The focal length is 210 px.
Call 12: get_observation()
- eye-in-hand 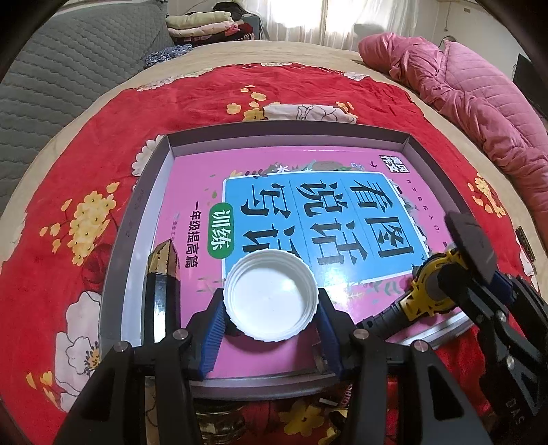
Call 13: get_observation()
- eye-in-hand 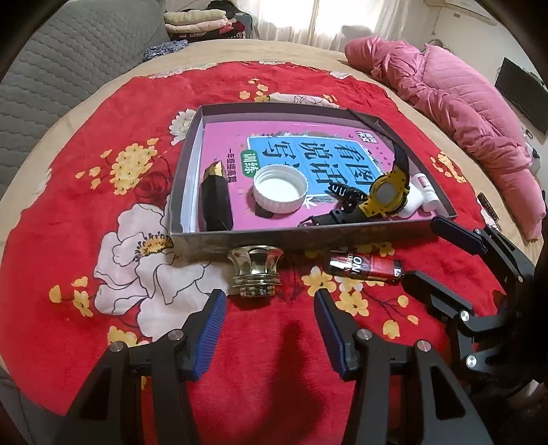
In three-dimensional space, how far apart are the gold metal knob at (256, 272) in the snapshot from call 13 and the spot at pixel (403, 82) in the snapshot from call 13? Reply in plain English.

The actual distance between the gold metal knob at (256, 272) in the snapshot from call 13 and the spot at pixel (403, 82) in the snapshot from call 13 is close to 93.2 cm.

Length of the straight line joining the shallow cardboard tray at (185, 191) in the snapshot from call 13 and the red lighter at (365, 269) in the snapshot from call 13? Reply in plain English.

The direct distance between the shallow cardboard tray at (185, 191) in the snapshot from call 13 and the red lighter at (365, 269) in the snapshot from call 13 works out to 17.5 cm.

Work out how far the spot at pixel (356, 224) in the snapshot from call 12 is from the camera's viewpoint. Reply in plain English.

The distance from the camera to the spot at pixel (356, 224) in the snapshot from call 12 comes out to 16.0 cm.

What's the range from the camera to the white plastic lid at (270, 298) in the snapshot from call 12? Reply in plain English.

The white plastic lid at (270, 298) in the snapshot from call 12 appears at a camera distance of 11.3 cm.

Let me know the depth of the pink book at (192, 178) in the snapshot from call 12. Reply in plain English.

In camera coordinates, the pink book at (192, 178) in the snapshot from call 12 has a depth of 18.7 cm.

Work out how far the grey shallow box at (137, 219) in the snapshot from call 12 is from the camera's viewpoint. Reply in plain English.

The photo places the grey shallow box at (137, 219) in the snapshot from call 12 at a depth of 14.0 cm.

